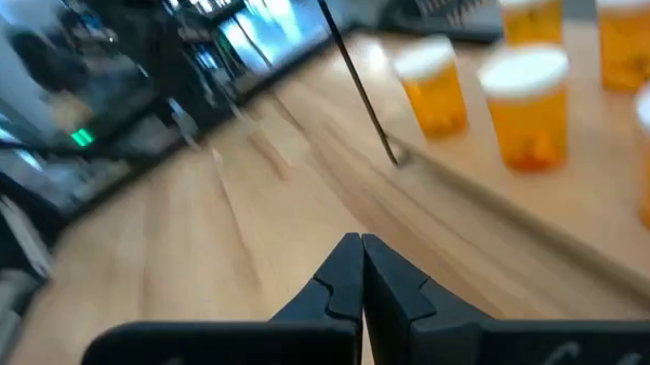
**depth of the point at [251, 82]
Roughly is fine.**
I'd say 760 millimeters.

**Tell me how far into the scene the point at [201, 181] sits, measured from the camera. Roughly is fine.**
Looks like 566 millimeters.

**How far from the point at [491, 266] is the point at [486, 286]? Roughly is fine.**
Roughly 17 millimeters.

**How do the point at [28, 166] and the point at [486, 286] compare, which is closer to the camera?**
Closer: the point at [486, 286]

